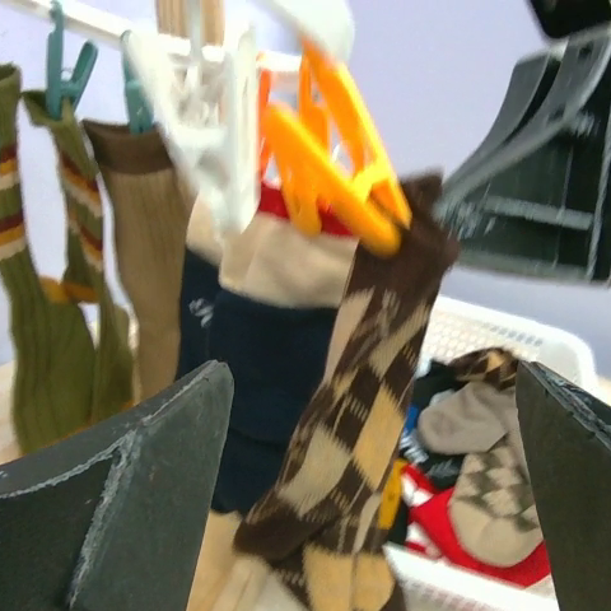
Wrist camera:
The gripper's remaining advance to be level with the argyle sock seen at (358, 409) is 1.0 inches.
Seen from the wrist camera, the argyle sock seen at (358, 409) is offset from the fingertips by 0.2 inches left.
